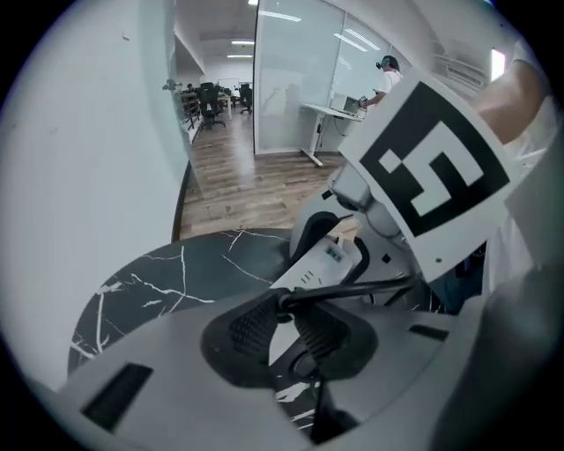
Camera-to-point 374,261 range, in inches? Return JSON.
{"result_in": 3.2}
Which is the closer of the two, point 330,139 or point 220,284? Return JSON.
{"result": "point 220,284"}
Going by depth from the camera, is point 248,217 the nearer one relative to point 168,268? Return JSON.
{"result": false}
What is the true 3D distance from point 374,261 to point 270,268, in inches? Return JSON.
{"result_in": 4.8}
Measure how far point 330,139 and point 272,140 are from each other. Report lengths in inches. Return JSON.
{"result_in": 34.5}
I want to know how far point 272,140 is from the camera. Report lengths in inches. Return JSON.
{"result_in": 67.4}
